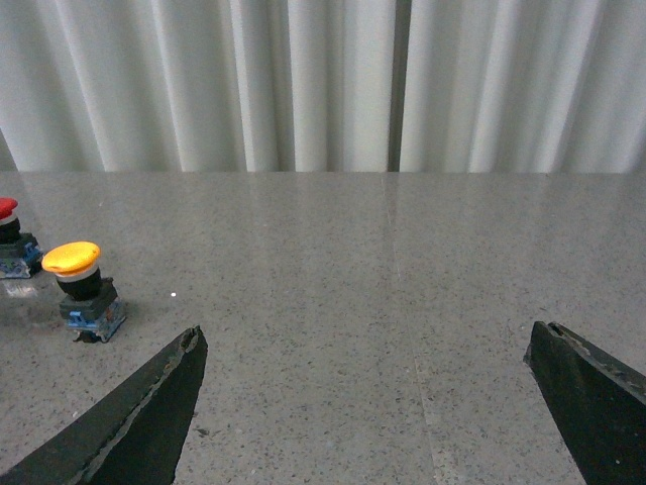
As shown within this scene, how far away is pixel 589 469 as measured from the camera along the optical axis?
0.082 m

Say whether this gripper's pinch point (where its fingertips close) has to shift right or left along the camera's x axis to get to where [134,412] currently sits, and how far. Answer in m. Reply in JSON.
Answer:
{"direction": "left", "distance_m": 0.041}

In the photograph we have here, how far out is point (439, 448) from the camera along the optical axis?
0.247m

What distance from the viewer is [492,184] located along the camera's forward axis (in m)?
0.630

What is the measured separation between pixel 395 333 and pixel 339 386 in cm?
7.2

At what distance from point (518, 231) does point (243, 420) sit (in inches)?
15.49

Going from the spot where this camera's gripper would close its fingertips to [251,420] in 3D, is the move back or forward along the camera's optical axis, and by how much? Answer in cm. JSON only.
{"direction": "forward", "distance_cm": 16.4}

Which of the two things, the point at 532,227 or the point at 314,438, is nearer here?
the point at 314,438

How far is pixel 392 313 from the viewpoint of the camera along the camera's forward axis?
358mm

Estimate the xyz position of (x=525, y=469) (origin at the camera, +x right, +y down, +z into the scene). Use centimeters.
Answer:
(11.9, 13.1, 23.5)

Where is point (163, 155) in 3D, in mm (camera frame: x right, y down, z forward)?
(-292, -168, 730)

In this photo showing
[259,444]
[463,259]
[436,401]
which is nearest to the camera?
[259,444]

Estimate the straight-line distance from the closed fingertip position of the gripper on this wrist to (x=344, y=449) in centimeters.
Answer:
17.8

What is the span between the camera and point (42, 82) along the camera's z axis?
652 millimetres

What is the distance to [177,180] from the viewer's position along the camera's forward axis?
2.127 feet

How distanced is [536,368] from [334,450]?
18.2 cm

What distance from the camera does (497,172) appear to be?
676mm

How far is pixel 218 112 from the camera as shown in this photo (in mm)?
679

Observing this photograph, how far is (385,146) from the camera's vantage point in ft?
2.185

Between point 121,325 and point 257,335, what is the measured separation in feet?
0.397

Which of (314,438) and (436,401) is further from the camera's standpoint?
(436,401)

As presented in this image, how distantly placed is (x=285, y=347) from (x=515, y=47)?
554 mm

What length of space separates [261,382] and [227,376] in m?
0.027

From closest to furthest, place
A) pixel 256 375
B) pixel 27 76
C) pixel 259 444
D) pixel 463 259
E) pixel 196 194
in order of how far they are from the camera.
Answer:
pixel 259 444, pixel 256 375, pixel 463 259, pixel 196 194, pixel 27 76

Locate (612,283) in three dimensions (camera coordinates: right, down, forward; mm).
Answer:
(287, 36, 396)

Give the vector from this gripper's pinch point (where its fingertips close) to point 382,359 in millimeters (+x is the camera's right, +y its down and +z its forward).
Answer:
(37, 64, 210)

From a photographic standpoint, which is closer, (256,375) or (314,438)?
(314,438)
